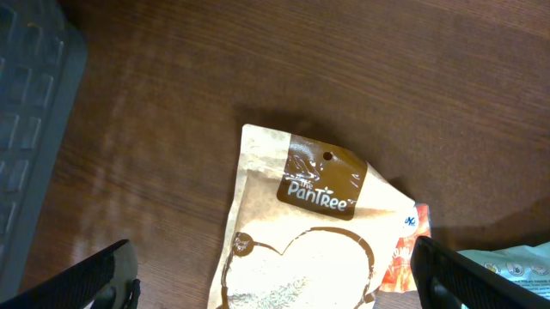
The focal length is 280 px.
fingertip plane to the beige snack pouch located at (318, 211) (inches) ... 5.1
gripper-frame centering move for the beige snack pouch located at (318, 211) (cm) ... right 3.8, then down 8.0
